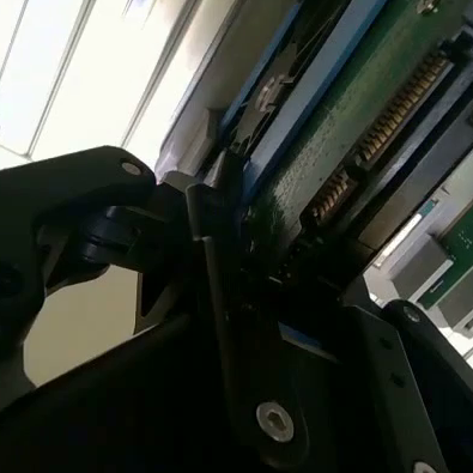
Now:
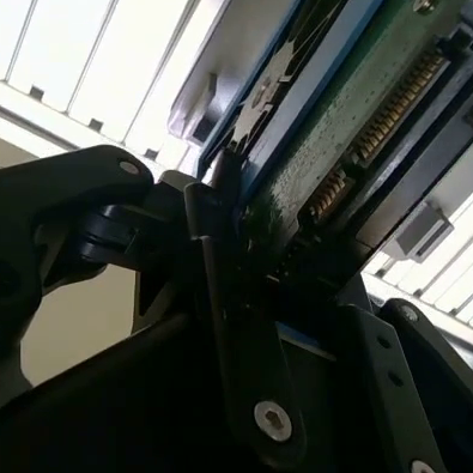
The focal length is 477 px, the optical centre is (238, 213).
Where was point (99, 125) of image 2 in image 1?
hidden
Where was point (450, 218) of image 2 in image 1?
out of view
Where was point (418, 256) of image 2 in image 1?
[467, 330]
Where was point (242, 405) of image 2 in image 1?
on the gripper
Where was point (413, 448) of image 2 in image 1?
on the gripper
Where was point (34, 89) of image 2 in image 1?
out of view
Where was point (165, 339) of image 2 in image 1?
on the gripper
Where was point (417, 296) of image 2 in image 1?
hidden
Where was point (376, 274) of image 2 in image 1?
hidden
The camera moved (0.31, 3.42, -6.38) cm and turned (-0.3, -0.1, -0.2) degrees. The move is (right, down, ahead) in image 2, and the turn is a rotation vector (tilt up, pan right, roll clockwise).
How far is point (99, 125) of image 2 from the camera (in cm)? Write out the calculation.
In image 1: hidden, so can't triangulate
Depth ≈ 31.2 cm
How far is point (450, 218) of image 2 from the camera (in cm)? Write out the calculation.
In image 1: out of view, so can't triangulate
Depth ≈ 34.3 cm
